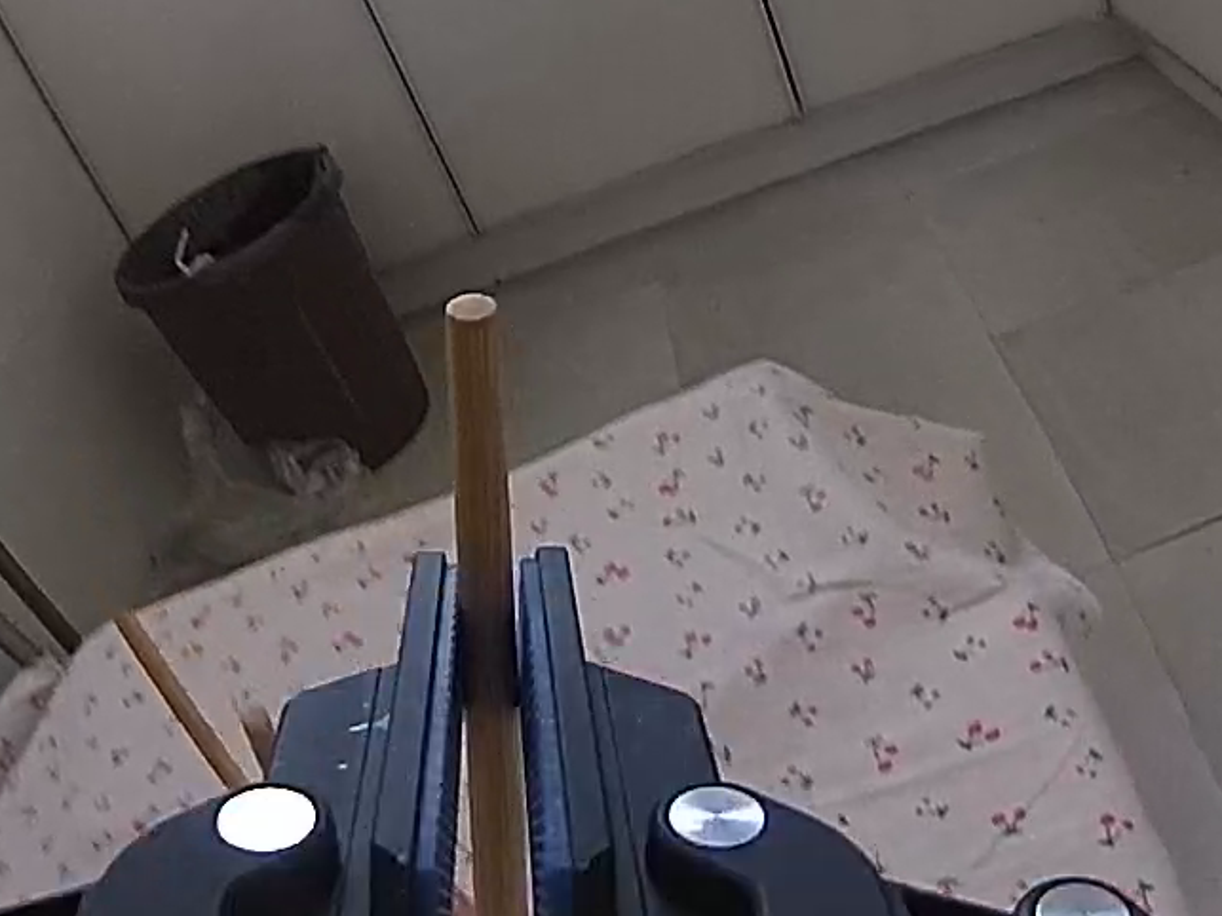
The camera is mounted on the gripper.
<question>To get to the dark bin at x=284, y=331, must the cherry-print cloth at x=791, y=555 move right or left in the picture?
A) left
B) right</question>
<answer>A</answer>
<question>is the dark bin at x=284, y=331 more than 0.1 metres across
A) Yes
B) No</question>
<answer>A</answer>
<question>In the image, should the cherry-print cloth at x=791, y=555 move up or down to reach the dark bin at x=284, y=331?
A) down
B) up</question>
<answer>B</answer>
<question>In this wrist-camera image, is the dark bin at x=284, y=331 farther from the camera than the cherry-print cloth at x=791, y=555 or closer to it?
A) farther
B) closer</question>
<answer>A</answer>
